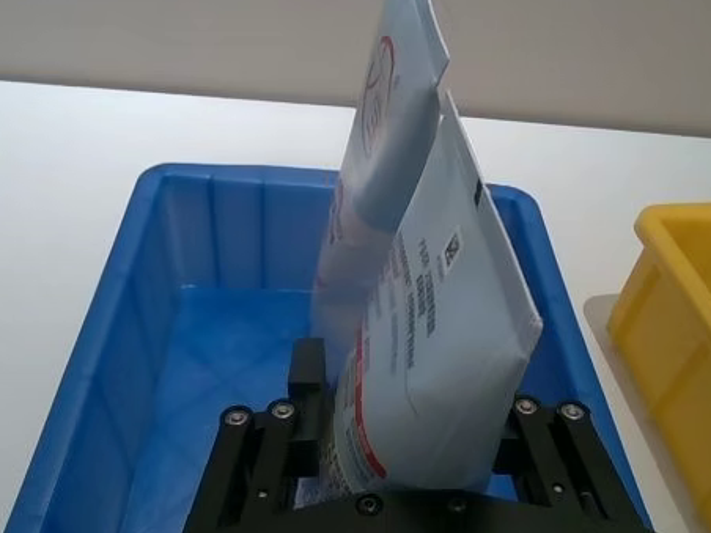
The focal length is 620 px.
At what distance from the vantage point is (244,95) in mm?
477

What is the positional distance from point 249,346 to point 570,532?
228mm

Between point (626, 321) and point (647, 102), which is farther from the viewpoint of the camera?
point (647, 102)

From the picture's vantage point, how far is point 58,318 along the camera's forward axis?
31.2 centimetres

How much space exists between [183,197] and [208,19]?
17.2cm

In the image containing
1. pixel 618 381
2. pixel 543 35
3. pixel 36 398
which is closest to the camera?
pixel 36 398

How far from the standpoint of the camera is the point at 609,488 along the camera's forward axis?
13.1 cm

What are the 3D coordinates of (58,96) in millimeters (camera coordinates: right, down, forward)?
(-204, -117, 436)

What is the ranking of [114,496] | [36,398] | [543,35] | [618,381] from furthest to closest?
[543,35] > [618,381] > [36,398] > [114,496]

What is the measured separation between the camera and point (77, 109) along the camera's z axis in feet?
1.406

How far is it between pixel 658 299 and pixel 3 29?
43.8 centimetres

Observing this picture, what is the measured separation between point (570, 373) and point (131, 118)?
0.336 m

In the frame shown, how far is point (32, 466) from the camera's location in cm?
19.9

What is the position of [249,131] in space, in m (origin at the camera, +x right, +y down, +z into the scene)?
(-0.074, -0.094, 0.440)

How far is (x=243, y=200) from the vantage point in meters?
0.314

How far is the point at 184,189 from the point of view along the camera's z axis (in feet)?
1.040

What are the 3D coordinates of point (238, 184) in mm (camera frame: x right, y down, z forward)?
(-58, -40, 311)

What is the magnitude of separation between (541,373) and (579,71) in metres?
0.297

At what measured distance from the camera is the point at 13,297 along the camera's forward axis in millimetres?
315

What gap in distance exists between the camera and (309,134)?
1.469 ft

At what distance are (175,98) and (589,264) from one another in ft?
1.022

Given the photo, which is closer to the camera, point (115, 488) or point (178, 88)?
point (115, 488)

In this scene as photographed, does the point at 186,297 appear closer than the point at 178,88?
Yes
